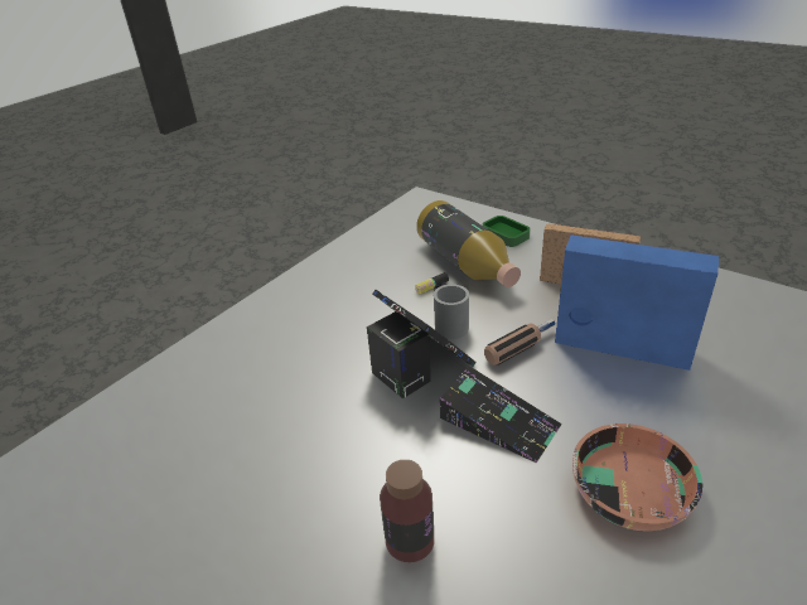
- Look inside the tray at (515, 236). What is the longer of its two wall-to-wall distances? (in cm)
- Around 6.2 centimeters.
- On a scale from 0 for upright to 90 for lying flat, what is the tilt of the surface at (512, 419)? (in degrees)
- Around 75 degrees.
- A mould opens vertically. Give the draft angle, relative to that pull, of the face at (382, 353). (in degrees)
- Around 0 degrees.
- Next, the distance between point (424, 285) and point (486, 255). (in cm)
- Around 9.5 centimeters.
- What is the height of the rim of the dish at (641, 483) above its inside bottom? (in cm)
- Around 2.0 centimeters.
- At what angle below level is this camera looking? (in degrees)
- Around 36 degrees.
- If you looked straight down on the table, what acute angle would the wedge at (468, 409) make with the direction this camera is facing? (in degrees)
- Around 52 degrees.
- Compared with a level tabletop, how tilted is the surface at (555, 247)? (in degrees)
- Around 90 degrees.
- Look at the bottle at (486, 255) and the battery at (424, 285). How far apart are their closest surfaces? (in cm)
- Around 1.9 centimeters.
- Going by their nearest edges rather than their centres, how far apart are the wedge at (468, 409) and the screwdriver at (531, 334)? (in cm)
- Around 3.8 centimeters.
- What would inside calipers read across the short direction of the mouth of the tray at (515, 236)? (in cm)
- Around 4.1 centimeters.
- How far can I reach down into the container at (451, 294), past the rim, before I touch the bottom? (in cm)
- Around 4.6 centimeters.
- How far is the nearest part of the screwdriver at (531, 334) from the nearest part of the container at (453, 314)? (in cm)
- Around 4.7 centimeters.
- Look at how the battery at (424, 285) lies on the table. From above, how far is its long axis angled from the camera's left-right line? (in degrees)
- Around 34 degrees.
